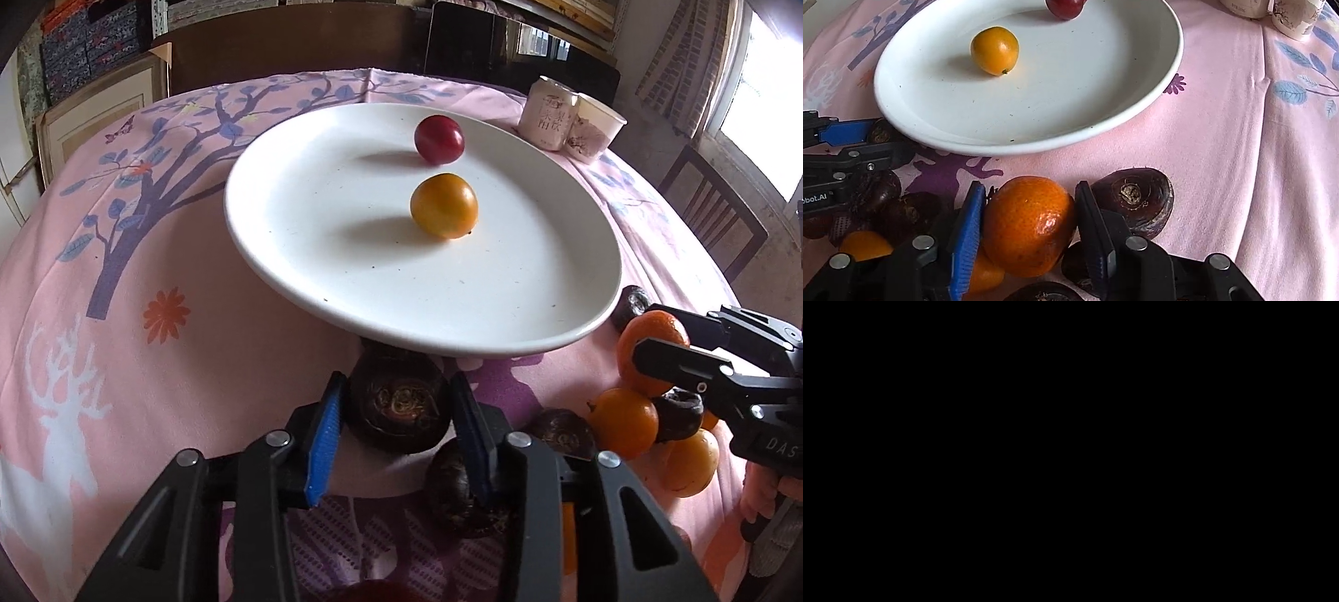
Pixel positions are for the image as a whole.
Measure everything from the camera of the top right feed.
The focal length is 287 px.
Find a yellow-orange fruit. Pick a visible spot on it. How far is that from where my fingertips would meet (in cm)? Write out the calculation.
Where the fingertips would meet: pixel (1033, 196), depth ≈ 12.9 cm
Yellow-orange fruit: pixel (995, 50), depth ≈ 20.5 cm
Forward = object depth - fingertip depth = 20.5 - 12.9 = 7.6 cm
Right of the fingertips ≈ -2.8 cm
Down from the fingertips ≈ -8.6 cm
Straight-line distance = √(forward² + right² + down²) = √(7.6² + (-2.8)² + (-8.6)²) = 11.8 cm
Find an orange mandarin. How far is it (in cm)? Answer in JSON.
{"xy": [1029, 226], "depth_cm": 10.1}
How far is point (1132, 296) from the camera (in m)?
0.066
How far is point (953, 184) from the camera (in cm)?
17.9
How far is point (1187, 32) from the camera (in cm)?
23.4
